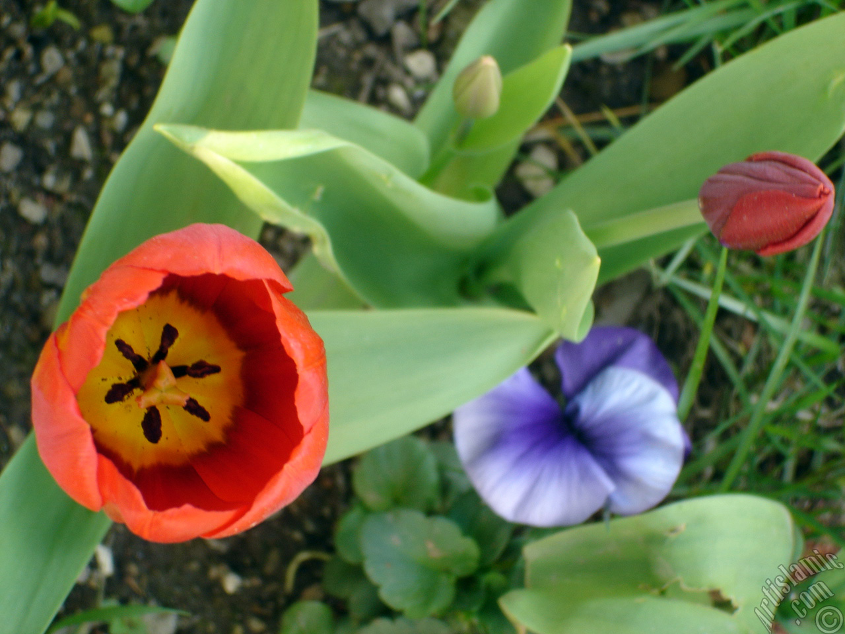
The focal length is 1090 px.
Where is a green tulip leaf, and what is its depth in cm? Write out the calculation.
Position in the image: (349, 209)
Endpoints: (159, 127), (463, 267)
Size in pixels = √((463 - 159)² + (267 - 127)²) = 335 px
Physical size ≈ 7.0 cm
Distance from the camera = focal length × physical size / size in pixels = 1090 × 7.0 / 335 = 22.8 cm
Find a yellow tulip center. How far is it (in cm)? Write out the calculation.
Position in the image: (162, 385)
Endpoints: (121, 461), (202, 310)
Size in pixels = √((202 - 121)² + (461 - 310)²) = 171 px
Physical size ≈ 3.5 cm
Distance from the camera = focal length × physical size / size in pixels = 1090 × 3.5 / 171 = 22.3 cm
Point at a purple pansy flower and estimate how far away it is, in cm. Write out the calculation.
Position in the image: (578, 437)
Endpoints: (470, 477), (676, 395)
Size in pixels = √((676 - 470)² + (477 - 395)²) = 222 px
Physical size ≈ 5.3 cm
Distance from the camera = focal length × physical size / size in pixels = 1090 × 5.3 / 222 = 26.0 cm
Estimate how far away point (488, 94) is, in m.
0.226
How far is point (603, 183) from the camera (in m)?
0.241
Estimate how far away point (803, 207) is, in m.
0.188
